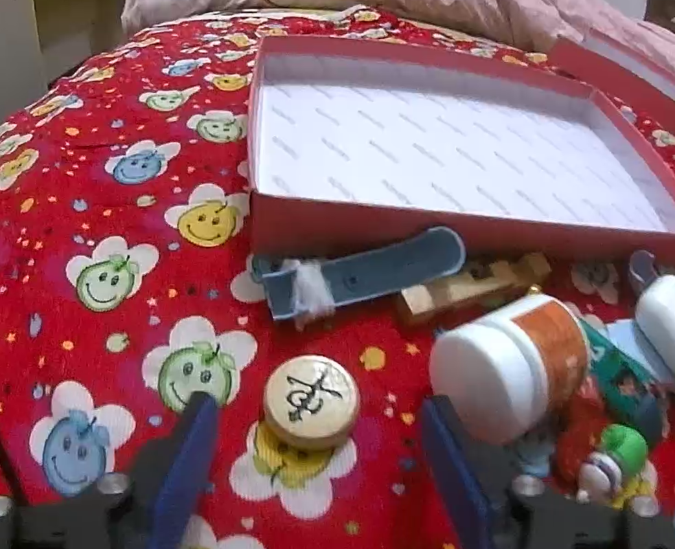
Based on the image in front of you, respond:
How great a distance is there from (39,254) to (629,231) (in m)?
0.276

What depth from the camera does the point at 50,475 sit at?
10.3cm

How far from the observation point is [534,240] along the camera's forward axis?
0.171 m

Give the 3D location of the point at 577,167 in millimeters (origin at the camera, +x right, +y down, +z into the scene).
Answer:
(168, -75, 253)

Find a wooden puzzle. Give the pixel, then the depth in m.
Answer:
[478, 284], 0.164 m

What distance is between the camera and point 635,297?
188 mm

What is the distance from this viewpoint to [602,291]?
0.186 m

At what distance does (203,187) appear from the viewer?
0.193m

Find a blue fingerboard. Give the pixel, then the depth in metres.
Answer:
(368, 273), 0.158 metres

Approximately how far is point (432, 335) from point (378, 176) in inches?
3.58

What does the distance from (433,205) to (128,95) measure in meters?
0.220

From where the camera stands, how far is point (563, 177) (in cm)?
24.0

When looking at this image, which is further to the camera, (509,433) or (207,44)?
(207,44)

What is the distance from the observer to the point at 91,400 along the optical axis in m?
0.121

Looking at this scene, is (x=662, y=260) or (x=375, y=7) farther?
(x=375, y=7)

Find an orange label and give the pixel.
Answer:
(553, 347)

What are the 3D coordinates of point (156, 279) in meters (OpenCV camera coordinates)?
(-0.073, 0.002, 0.159)

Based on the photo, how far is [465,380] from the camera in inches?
4.70

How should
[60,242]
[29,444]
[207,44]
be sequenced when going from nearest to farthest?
[29,444] → [60,242] → [207,44]

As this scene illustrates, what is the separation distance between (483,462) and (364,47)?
0.883 ft
